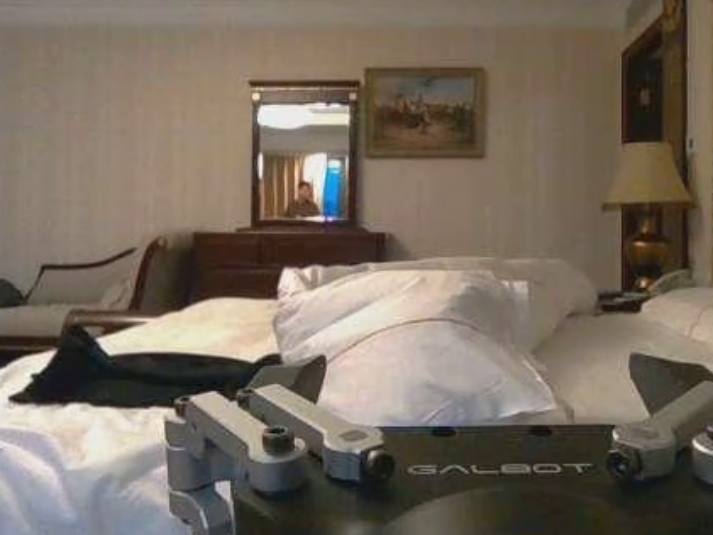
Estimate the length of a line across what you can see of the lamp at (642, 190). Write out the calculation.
Real span ≈ 52.2 cm
Opposite edges: (624, 143), (666, 251)
Apparent span = sqrt((666 - 624)^2 + (251 - 143)^2) = 116 px
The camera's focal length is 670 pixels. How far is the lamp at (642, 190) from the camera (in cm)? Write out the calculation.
Depth = focal length * real span / apparent span = 670 * 52.2 / 116 = 301.5 cm
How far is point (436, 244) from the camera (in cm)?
423.2
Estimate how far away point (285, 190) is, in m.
4.218
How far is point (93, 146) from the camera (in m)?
4.226
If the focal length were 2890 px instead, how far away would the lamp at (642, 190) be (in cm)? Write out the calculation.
Depth = focal length * real span / apparent span = 2890 * 52.2 / 116 = 1300.5 cm
